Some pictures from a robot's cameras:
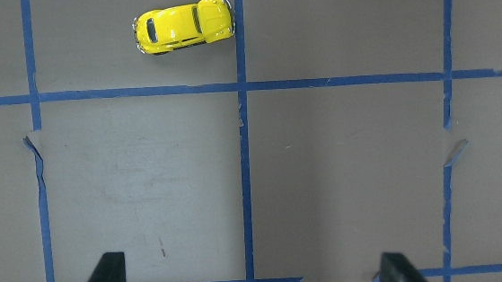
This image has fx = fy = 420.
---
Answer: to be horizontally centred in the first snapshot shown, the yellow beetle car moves right.
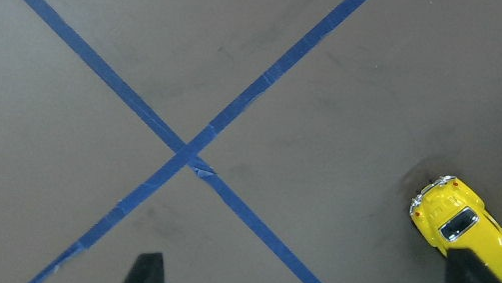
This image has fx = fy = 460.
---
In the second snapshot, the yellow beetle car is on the right.
